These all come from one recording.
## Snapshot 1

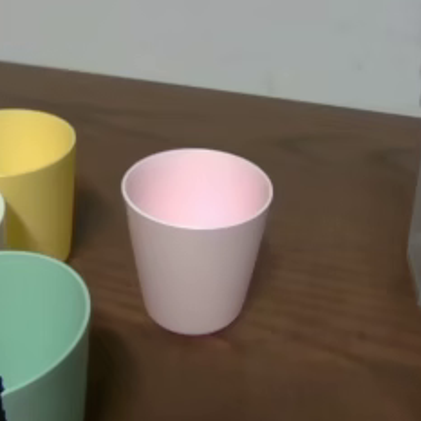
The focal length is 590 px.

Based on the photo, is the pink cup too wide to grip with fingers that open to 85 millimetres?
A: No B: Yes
A: No
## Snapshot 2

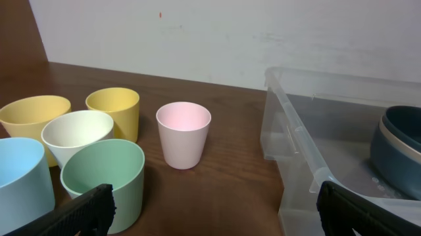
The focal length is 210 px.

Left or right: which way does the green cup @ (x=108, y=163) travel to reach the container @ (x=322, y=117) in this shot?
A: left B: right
B: right
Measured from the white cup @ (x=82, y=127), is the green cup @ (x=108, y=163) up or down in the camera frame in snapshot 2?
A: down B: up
A: down
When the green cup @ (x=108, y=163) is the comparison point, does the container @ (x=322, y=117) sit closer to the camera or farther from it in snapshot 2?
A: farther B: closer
A: farther
